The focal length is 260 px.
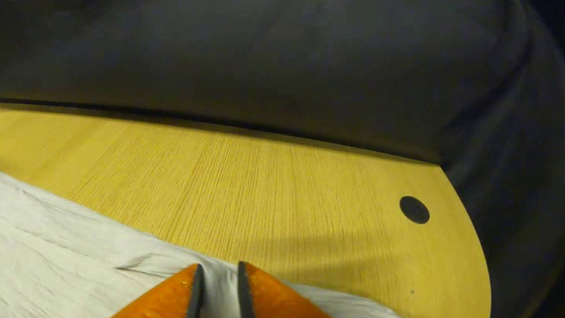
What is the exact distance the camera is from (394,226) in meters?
0.29

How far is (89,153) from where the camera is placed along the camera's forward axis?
255 millimetres

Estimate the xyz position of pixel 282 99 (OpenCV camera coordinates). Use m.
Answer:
(0.002, -0.103, 0.372)

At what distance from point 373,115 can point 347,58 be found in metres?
0.12

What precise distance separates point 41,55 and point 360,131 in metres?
0.60

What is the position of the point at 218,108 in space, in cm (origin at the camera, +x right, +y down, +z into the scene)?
(-9.8, -9.1, 37.4)

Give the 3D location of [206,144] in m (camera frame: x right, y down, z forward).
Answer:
(-0.108, -0.024, 0.340)

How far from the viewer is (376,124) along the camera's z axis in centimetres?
39.9

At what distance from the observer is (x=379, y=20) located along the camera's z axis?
279 mm

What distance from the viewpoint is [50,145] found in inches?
9.48

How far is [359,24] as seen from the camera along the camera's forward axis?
0.939 feet

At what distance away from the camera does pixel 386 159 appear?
43.6 cm

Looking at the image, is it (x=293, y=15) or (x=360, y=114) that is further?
(x=360, y=114)

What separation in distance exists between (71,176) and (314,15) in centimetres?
39.1

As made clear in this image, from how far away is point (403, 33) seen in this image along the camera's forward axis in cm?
28.7

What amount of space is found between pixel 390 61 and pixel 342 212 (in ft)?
0.82

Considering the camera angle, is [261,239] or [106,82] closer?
[261,239]

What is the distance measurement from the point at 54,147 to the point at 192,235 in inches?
10.23

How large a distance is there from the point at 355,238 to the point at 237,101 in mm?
274

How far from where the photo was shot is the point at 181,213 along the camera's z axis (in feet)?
0.76

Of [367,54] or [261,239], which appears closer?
[261,239]
